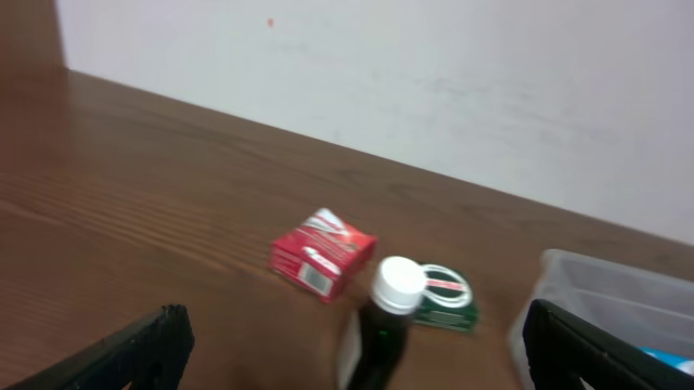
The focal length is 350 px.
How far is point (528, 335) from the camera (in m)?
0.09
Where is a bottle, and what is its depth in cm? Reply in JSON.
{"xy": [374, 340], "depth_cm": 21.6}
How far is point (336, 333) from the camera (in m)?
0.30
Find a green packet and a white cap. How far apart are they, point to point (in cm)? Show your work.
Green packet: at (447, 310), depth ≈ 31.7 cm
White cap: at (398, 287), depth ≈ 19.8 cm
Offset across the image ≈ 8.0 cm
Depth offset = 31.7 - 19.8 = 11.9 cm
Distance = √(offset across the image² + depth offset²) = √(8.0² + 11.9²) = 14.3 cm
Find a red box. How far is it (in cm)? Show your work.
Pixel: (321, 252)
Opposite edges: (291, 232), (355, 273)
Size in the image = √((355 - 291)² + (273 - 232)²) = 76 px
Physical size ≈ 7.2 cm
Distance from the camera = focal length × physical size / size in the image = 350 × 7.2 / 76 = 33.2 cm
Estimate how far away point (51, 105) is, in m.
0.50
